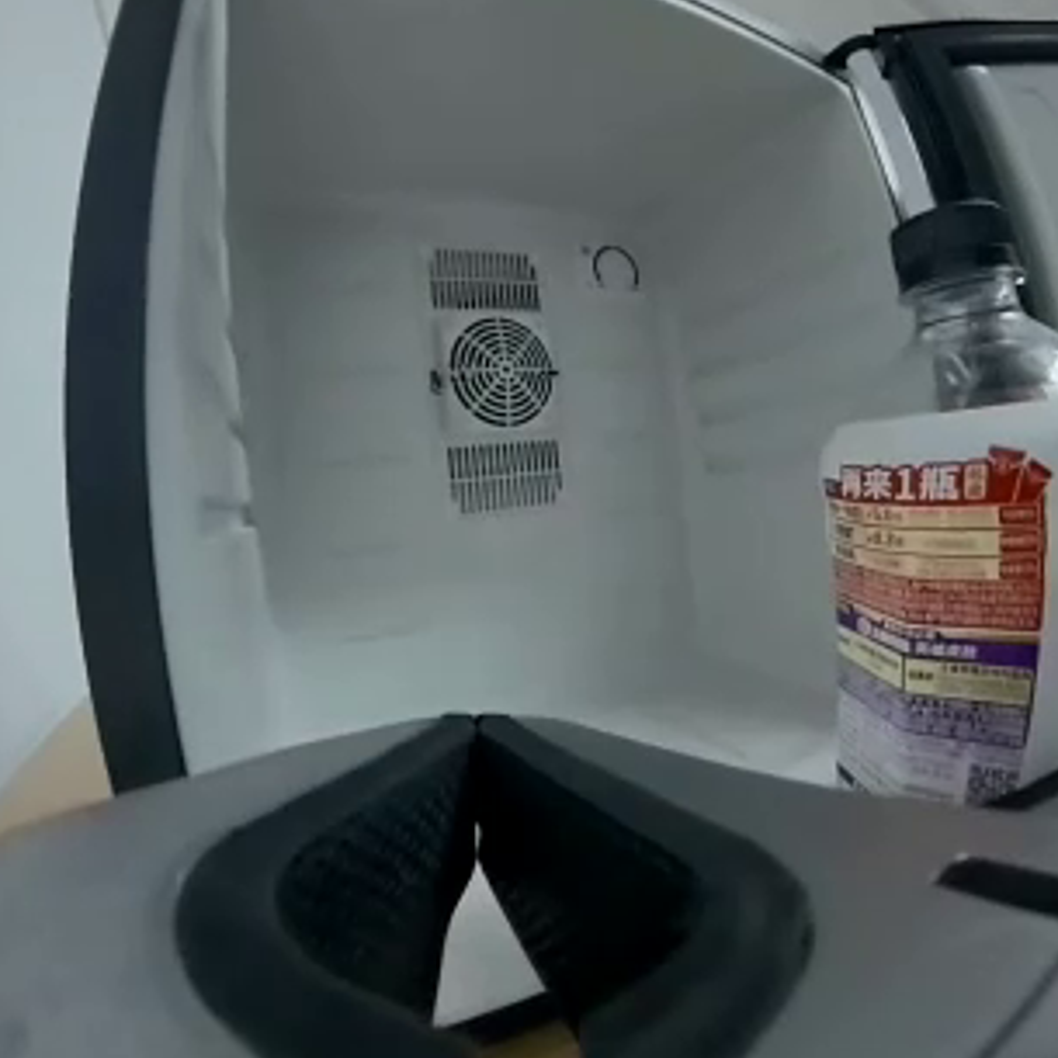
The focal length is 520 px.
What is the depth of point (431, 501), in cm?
35.6
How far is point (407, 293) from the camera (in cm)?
36.2
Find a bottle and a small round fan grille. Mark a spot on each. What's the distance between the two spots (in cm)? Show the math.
Bottle: at (948, 598), depth ~ 8.0 cm
Small round fan grille: at (504, 369), depth ~ 38.1 cm
Gap in the image plane ~ 11.9 cm
Depth gap = 38.1 - 8.0 = 30.1 cm
Distance = sqrt(gap in the image plane**2 + depth gap**2) = sqrt(11.9**2 + 30.1**2) = 32.4 cm
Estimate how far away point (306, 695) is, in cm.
31.4
